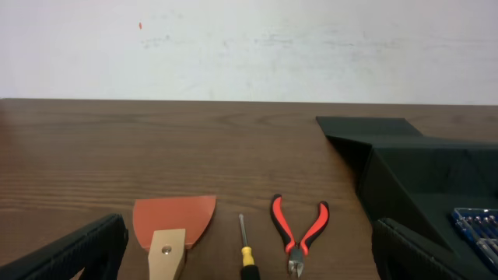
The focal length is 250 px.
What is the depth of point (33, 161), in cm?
40.1
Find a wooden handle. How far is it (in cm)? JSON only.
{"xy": [166, 252], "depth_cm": 25.7}
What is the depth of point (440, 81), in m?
0.646
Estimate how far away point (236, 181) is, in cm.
37.3
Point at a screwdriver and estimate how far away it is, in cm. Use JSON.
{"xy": [247, 260], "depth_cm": 25.4}
